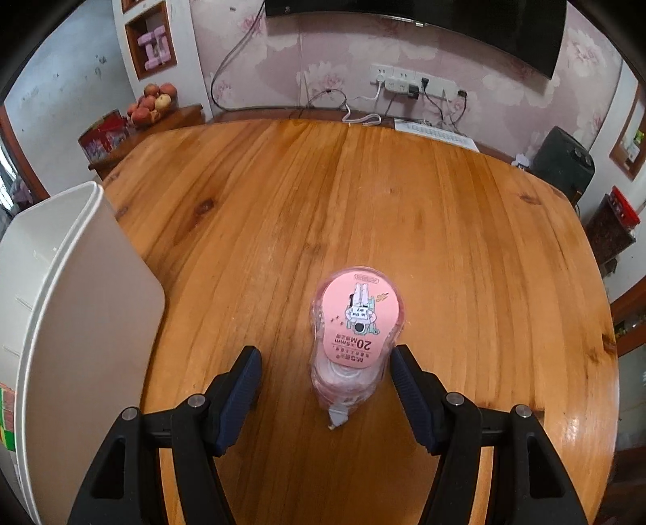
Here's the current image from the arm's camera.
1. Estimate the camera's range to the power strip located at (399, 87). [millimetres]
Depth: 710 millimetres.
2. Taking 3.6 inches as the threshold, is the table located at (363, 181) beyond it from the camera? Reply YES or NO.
YES
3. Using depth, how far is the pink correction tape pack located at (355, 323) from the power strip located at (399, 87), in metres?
Close to 1.027 metres.
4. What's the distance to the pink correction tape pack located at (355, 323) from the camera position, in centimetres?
Estimated at 11.5 centimetres.
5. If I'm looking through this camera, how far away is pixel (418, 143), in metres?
Roughly 0.232 metres.
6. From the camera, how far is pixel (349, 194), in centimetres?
That's 18.6 centimetres.
